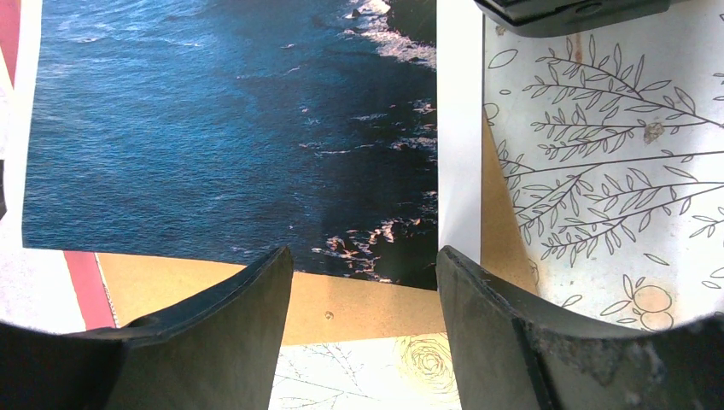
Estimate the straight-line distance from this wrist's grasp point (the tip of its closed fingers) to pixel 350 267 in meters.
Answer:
0.028

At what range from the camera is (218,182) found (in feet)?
0.655

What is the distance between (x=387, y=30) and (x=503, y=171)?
0.074 m

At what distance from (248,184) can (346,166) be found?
2.29 inches

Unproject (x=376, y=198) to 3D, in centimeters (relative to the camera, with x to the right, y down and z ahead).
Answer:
(0.5, -0.5, 16.3)

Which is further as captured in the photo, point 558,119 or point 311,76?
point 311,76

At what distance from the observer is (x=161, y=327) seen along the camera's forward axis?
69 mm

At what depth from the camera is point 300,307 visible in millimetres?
193

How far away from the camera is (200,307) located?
85 mm

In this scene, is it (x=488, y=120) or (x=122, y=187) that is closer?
(x=488, y=120)

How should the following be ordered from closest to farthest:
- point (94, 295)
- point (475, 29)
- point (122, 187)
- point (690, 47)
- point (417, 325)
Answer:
point (690, 47) < point (475, 29) < point (417, 325) < point (122, 187) < point (94, 295)

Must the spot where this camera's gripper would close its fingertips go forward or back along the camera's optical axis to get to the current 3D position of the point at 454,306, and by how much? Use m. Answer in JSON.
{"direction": "back", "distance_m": 0.031}

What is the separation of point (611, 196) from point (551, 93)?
1.61 inches

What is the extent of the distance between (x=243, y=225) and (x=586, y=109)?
16.3cm

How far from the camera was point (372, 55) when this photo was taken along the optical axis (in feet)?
0.504

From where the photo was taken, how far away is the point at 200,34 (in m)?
0.194

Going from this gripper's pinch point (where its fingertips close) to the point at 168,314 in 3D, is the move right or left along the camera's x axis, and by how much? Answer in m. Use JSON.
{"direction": "left", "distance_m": 0.042}

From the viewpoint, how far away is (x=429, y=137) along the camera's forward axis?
0.487ft

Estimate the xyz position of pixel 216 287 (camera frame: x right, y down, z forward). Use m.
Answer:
(-0.040, 0.021, 0.099)

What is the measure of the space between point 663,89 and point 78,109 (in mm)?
299

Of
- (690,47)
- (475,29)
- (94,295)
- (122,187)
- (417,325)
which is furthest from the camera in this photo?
(94,295)

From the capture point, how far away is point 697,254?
0.116 m

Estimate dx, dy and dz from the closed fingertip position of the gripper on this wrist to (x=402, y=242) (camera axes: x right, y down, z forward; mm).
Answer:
(17, -4, 11)

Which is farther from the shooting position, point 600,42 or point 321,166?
point 321,166

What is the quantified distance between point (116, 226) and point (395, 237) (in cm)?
17.9

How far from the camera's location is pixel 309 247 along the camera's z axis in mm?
183

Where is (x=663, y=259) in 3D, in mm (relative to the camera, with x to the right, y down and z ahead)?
(98, 16, 120)
